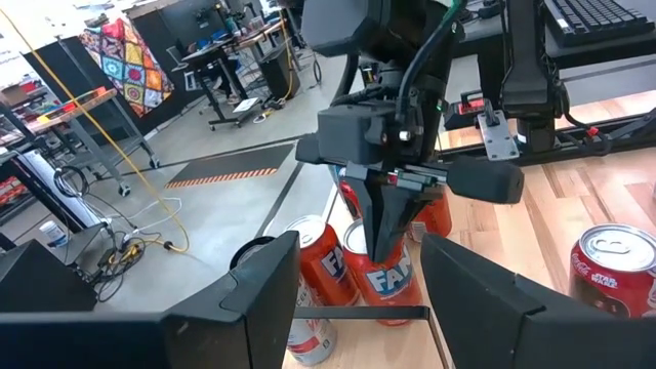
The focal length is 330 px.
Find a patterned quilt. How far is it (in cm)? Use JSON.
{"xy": [113, 42], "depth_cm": 489.8}
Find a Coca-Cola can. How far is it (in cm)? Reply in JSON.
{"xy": [613, 251], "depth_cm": 28.0}
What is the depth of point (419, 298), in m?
0.382
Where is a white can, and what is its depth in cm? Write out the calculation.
Pixel: (51, 230)
Endpoints: (43, 223), (64, 244)
Apparent span = sqrt((64 - 43)^2 + (244 - 223)^2) = 30 px
Physical span ≈ 23.7 cm
Depth = focal length * physical span / apparent span = 330 * 23.7 / 30 = 260.7 cm
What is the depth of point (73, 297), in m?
2.052
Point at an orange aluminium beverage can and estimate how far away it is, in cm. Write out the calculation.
Pixel: (385, 280)
Endpoints: (354, 275), (408, 255)
Apparent span = sqrt((408 - 354)^2 + (275 - 255)^2) = 58 px
Physical span ≈ 5.9 cm
Depth = focal length * physical span / apparent span = 330 * 5.9 / 58 = 33.6 cm
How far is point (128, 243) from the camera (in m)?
2.704
